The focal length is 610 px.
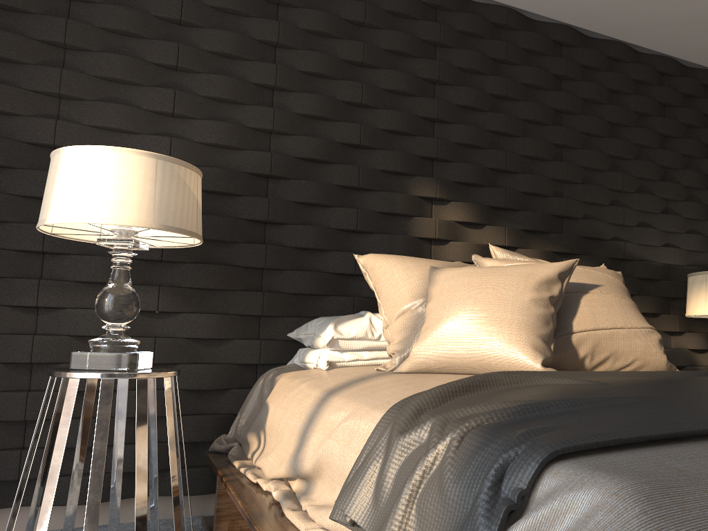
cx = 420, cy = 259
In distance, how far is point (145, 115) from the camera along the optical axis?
242 centimetres

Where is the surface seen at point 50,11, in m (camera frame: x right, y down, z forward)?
(-1.41, -0.95, 2.32)

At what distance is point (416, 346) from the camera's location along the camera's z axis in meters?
1.83

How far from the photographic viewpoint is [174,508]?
1743mm

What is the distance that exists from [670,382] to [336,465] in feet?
2.65

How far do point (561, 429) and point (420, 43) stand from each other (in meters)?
2.49

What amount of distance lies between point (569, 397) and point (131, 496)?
1.88 m

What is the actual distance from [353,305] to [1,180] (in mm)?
1404

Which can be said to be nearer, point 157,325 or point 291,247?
point 157,325

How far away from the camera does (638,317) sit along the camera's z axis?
2050 mm

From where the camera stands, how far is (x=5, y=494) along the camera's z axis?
2.11m

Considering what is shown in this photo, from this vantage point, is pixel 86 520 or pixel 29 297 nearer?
pixel 86 520

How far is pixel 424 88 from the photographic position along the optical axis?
300 cm

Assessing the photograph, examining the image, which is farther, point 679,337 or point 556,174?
point 679,337

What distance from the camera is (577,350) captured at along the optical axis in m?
1.92

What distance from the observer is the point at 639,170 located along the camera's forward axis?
3.56m

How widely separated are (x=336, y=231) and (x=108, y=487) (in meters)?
1.32

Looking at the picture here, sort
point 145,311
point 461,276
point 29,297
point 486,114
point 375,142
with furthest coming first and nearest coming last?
point 486,114 → point 375,142 → point 145,311 → point 29,297 → point 461,276

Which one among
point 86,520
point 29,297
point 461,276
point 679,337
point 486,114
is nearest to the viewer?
point 86,520

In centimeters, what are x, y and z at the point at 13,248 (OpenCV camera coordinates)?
(-146, -4, 217)

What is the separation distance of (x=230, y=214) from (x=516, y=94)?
5.35 ft

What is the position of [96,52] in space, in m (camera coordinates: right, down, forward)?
(-1.26, -0.80, 2.36)

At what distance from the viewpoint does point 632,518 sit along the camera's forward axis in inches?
26.6
